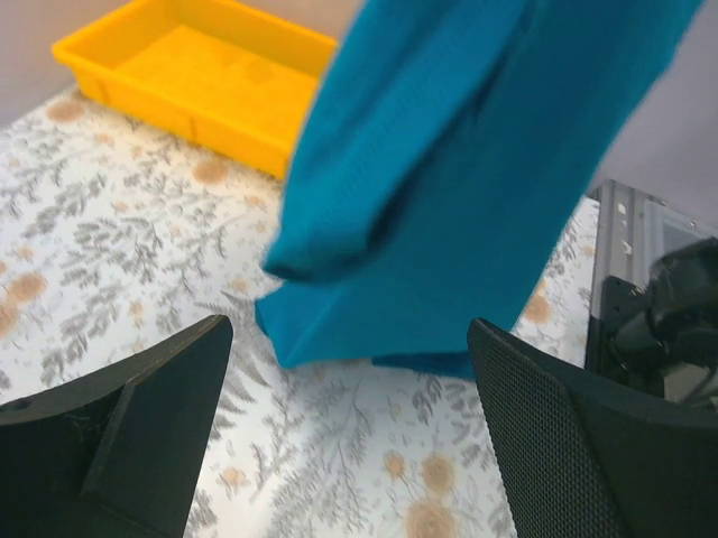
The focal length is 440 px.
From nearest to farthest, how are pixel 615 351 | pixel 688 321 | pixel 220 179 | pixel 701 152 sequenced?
pixel 688 321 → pixel 615 351 → pixel 220 179 → pixel 701 152

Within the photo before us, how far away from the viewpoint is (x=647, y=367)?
1.452 ft

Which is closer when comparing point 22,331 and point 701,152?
point 22,331

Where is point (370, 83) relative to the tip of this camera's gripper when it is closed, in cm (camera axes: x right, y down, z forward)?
(0.7, -6.9, -3.1)

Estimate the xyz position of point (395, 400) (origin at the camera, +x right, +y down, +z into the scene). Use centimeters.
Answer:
(4.1, 11.7, 40.2)

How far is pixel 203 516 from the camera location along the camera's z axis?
0.325m

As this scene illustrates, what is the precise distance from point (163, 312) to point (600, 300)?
47.9cm

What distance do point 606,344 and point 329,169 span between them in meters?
0.460

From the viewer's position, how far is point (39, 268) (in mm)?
415

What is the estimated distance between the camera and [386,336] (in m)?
0.286

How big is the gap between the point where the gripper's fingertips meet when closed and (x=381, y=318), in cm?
11.6

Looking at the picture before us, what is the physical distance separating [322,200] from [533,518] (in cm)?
9.1

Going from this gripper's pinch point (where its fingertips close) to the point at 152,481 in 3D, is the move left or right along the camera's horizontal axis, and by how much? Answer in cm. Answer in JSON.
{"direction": "left", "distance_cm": 4.1}

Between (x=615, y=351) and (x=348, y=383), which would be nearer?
(x=348, y=383)

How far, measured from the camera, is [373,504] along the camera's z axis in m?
0.349

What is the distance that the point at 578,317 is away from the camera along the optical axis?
1.617ft

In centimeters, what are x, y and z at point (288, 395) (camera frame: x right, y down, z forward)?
(-5.4, 10.8, 38.8)

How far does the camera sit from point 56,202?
460 mm

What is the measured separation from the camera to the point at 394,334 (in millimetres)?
285

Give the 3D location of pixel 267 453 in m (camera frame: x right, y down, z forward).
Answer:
(-0.067, 0.147, 0.358)

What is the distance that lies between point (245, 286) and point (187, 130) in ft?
0.724

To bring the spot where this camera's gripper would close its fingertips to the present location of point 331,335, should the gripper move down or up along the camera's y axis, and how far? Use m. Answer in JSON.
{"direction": "down", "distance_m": 0.022}

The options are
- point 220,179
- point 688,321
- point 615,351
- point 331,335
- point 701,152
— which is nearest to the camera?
point 331,335

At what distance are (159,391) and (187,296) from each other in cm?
34.9

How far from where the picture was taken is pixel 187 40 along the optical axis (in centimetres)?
66.1

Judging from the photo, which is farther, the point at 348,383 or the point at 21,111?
the point at 21,111

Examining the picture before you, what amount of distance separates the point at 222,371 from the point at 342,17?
612 mm
